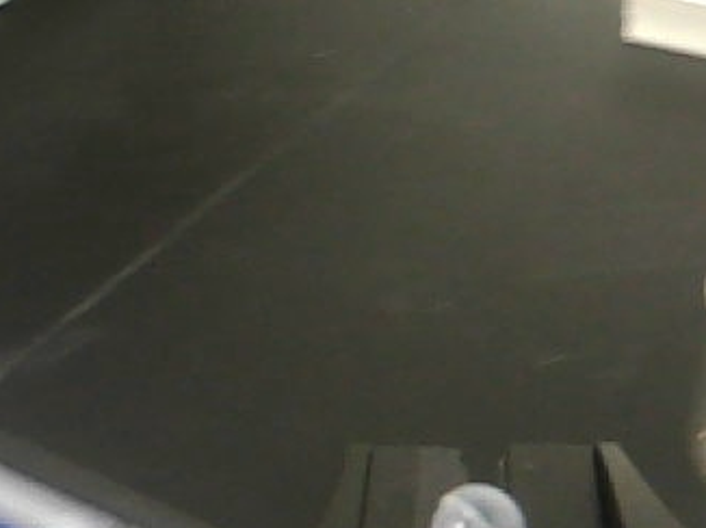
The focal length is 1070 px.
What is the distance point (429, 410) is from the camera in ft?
1.680

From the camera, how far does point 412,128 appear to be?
727 millimetres

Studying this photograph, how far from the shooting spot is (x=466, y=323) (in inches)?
22.10

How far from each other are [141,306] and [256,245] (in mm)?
76

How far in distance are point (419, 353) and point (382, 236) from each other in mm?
105

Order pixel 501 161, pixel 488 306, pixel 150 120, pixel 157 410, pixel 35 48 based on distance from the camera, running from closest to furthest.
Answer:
pixel 157 410 → pixel 488 306 → pixel 501 161 → pixel 150 120 → pixel 35 48

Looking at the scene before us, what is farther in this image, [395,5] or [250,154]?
[395,5]

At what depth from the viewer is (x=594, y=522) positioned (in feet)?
0.336

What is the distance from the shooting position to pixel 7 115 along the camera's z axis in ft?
2.506

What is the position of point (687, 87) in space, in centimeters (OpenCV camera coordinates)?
(24.4, -12.9, 75.6)

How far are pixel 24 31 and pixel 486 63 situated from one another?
36.2cm

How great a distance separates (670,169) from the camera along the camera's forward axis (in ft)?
2.198

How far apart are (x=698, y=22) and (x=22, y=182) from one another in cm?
48.6

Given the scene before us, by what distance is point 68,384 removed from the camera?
21.46 inches

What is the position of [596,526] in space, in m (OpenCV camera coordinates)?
(0.023, 0.025, 0.102)

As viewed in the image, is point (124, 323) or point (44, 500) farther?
point (124, 323)

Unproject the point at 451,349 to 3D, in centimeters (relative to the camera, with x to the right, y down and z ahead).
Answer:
(5.1, 4.4, 54.6)

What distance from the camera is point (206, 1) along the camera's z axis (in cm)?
90.9

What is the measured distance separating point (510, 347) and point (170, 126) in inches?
12.45

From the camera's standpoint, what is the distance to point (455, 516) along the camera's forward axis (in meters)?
0.102

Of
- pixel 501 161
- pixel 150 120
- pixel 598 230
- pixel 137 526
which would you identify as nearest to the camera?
pixel 137 526

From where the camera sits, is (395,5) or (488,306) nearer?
(488,306)

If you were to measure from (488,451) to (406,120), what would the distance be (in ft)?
1.017
